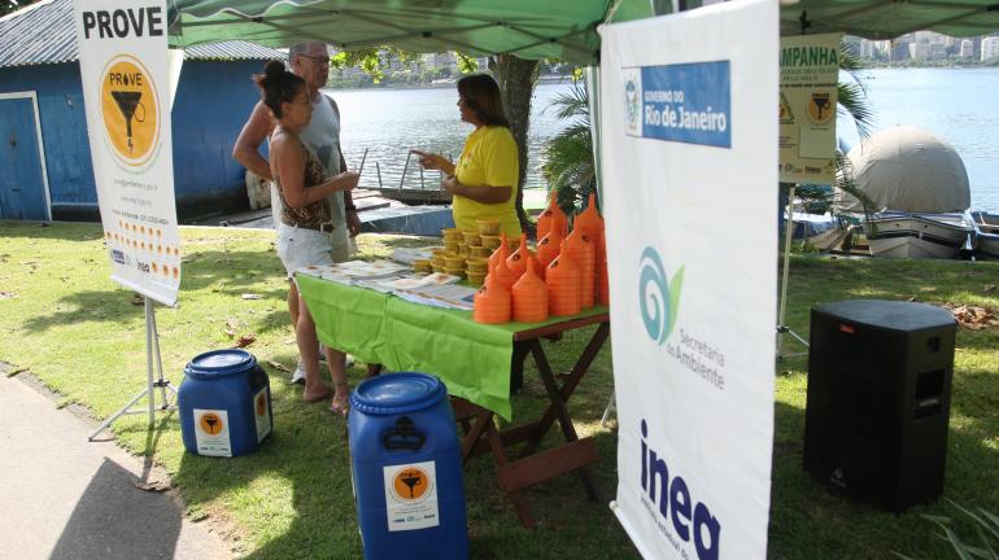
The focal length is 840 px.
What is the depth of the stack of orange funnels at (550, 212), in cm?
420.3
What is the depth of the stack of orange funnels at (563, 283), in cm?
367.8
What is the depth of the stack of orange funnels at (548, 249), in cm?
397.5
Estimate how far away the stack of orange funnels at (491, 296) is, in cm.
358.6
